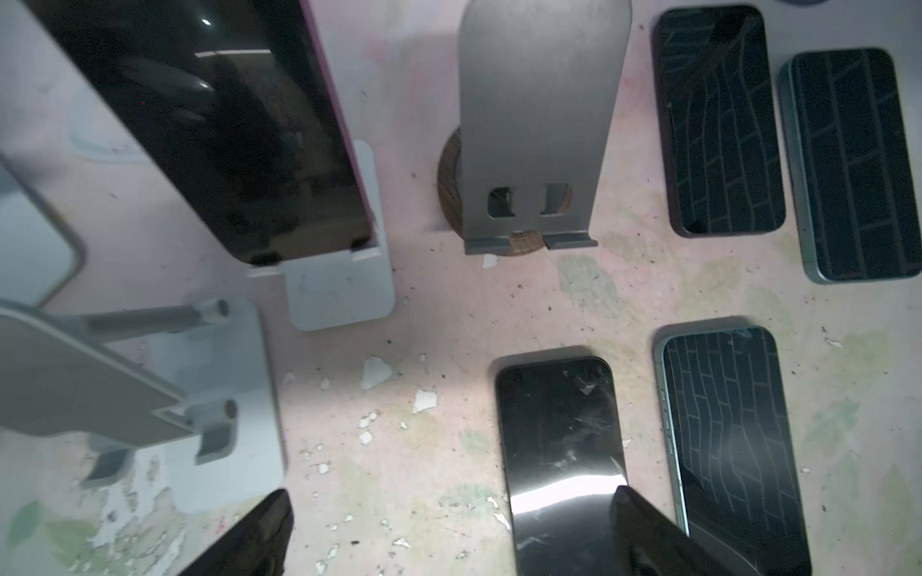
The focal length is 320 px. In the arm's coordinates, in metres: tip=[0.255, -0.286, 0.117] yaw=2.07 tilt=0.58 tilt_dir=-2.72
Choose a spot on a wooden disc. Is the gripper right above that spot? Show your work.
Wooden disc: pixel (449, 183)
Where the gripper would land: (443, 415)
Error right in the image ~ 0.004 m
Error up in the image ~ 0.135 m
Image right, in the arm's axes = (cos(yaw), sin(yaw)) = (cos(2.07), sin(2.07)) = (-0.479, 0.878)
Image up, in the arm's axes = (-sin(yaw), cos(yaw)) = (-0.878, -0.479)
Move = error right * image right + error up * image up = 0.004 * (-0.479, 0.878) + 0.135 * (-0.878, -0.479) = (-0.120, -0.061) m
Goal = tip + move = (0.255, -0.286) + (-0.120, -0.061) = (0.135, -0.347) m
Length of the move = sqrt((-0.120)**2 + (-0.061)**2) = 0.135 m
Lined up (within 0.02 m)? 0.135 >= 0.02, so no
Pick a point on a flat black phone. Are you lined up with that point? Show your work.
Flat black phone: pixel (558, 449)
Where the gripper would land: (443, 415)
Error right in the image ~ 0.070 m
Error up in the image ~ -0.019 m
Image right, in the arm's axes = (cos(yaw), sin(yaw)) = (cos(2.07), sin(2.07)) = (-0.479, 0.878)
Image up, in the arm's axes = (-sin(yaw), cos(yaw)) = (-0.878, -0.479)
Move = error right * image right + error up * image up = 0.070 * (-0.479, 0.878) + (-0.019) * (-0.878, -0.479) = (-0.017, 0.071) m
Goal = tip + move = (0.255, -0.286) + (-0.017, 0.071) = (0.238, -0.215) m
Length of the move = sqrt((-0.017)**2 + 0.071**2) = 0.073 m
Lined up (within 0.02 m)? 0.073 >= 0.02, so no
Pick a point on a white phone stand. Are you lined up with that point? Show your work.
White phone stand: pixel (344, 294)
Where the gripper would land: (443, 415)
Error right in the image ~ -0.060 m
Error up in the image ~ 0.069 m
Image right, in the arm's axes = (cos(yaw), sin(yaw)) = (cos(2.07), sin(2.07)) = (-0.479, 0.878)
Image up, in the arm's axes = (-sin(yaw), cos(yaw)) = (-0.878, -0.479)
Move = error right * image right + error up * image up = -0.060 * (-0.479, 0.878) + 0.069 * (-0.878, -0.479) = (-0.032, -0.086) m
Goal = tip + move = (0.255, -0.286) + (-0.032, -0.086) = (0.223, -0.372) m
Length of the move = sqrt((-0.032)**2 + (-0.086)**2) = 0.092 m
Lined up (within 0.02 m)? 0.092 >= 0.02, so no
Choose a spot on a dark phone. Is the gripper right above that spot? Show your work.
Dark phone: pixel (200, 125)
Where the gripper would land: (443, 415)
Error right in the image ~ -0.083 m
Error up in the image ~ 0.109 m
Image right, in the arm's axes = (cos(yaw), sin(yaw)) = (cos(2.07), sin(2.07)) = (-0.479, 0.878)
Image up, in the arm's axes = (-sin(yaw), cos(yaw)) = (-0.878, -0.479)
Move = error right * image right + error up * image up = -0.083 * (-0.479, 0.878) + 0.109 * (-0.878, -0.479) = (-0.056, -0.125) m
Goal = tip + move = (0.255, -0.286) + (-0.056, -0.125) = (0.199, -0.411) m
Length of the move = sqrt((-0.056)**2 + (-0.125)**2) = 0.137 m
Lined up (within 0.02 m)? 0.137 >= 0.02, so no
